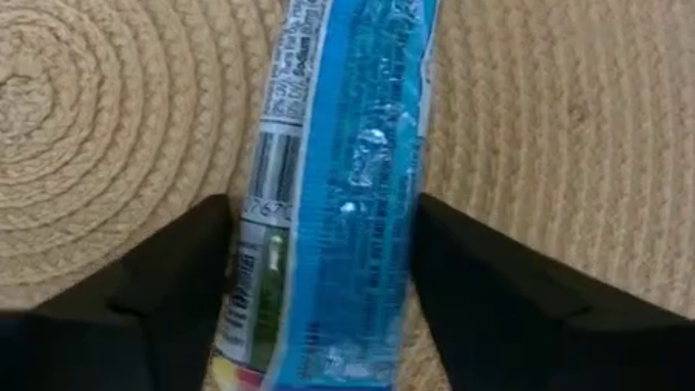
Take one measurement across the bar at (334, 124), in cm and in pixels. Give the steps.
Actual span ~ 3.0 cm
Endpoints: (263, 115), (422, 136)
Apparent span = sqrt((422 - 263)**2 + (136 - 115)**2) = 160 px
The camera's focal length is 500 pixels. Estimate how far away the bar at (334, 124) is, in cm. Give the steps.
Distance = focal length * actual span / apparent span = 500 * 3.0 / 160 = 9.4 cm
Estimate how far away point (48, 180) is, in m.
0.104
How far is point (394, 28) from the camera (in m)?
0.091
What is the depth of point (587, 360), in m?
0.053
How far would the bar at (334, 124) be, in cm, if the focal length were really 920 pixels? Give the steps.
Distance = focal length * actual span / apparent span = 920 * 3.0 / 160 = 17.2 cm
